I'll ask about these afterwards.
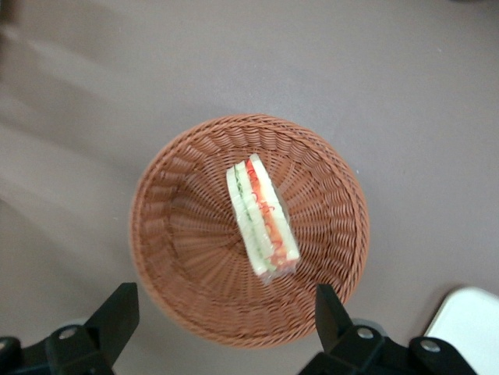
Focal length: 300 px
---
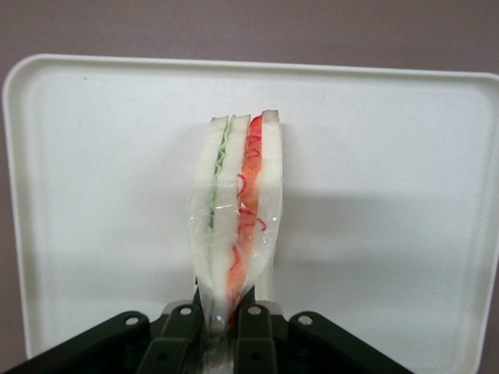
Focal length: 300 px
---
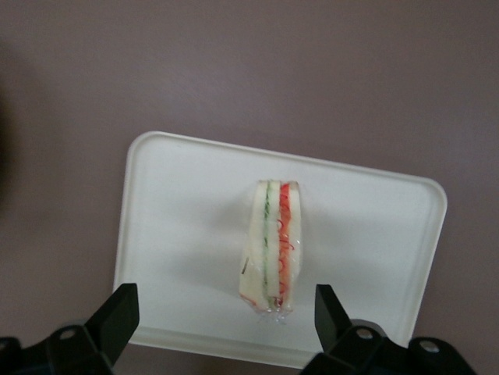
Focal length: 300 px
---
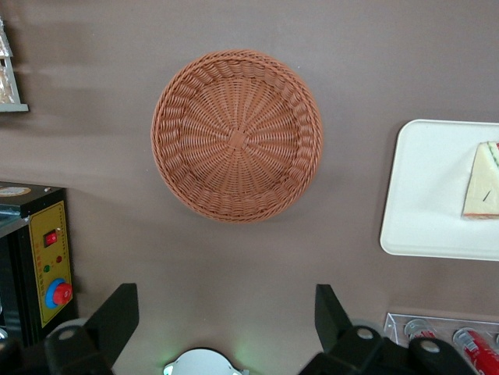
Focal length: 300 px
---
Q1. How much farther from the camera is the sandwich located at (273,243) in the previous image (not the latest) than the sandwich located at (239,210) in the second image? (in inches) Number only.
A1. 7.1

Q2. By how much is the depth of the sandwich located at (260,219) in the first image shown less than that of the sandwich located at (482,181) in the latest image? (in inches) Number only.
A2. 9.4

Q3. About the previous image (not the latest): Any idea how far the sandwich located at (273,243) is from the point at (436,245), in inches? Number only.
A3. 8.2

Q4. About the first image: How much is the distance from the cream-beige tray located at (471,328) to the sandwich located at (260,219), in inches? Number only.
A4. 14.0

